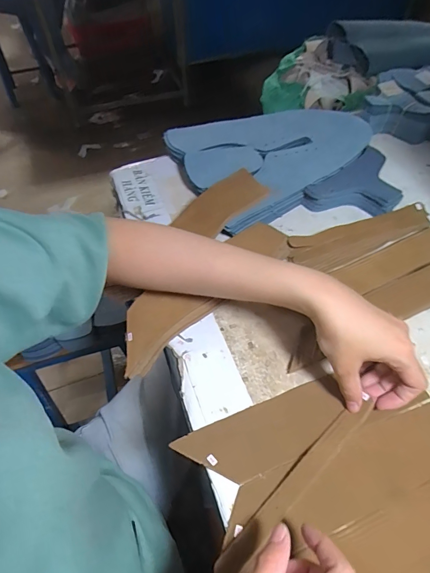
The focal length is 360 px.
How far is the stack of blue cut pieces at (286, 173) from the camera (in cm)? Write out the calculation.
Opposite edges: (172, 156), (369, 124)
Physical size ≈ 29.6 cm
Size in the image = sqrt((369 - 172)^2 + (156 - 124)^2) = 200 px
Depth = focal length * physical size / size in the image = 360 * 29.6 / 200 = 53.3 cm
